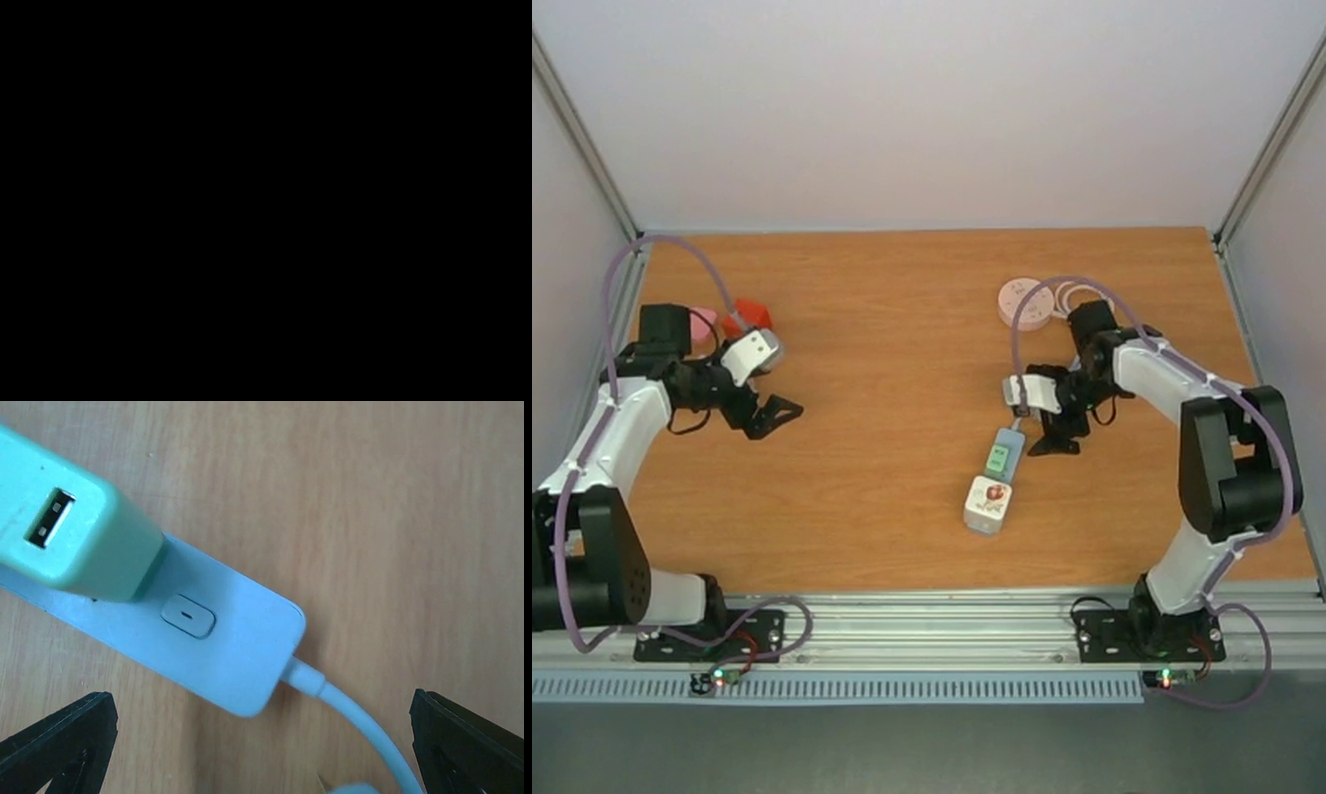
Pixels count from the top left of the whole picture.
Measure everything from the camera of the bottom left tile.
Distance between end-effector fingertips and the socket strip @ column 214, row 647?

2.7 cm from the fingertips.

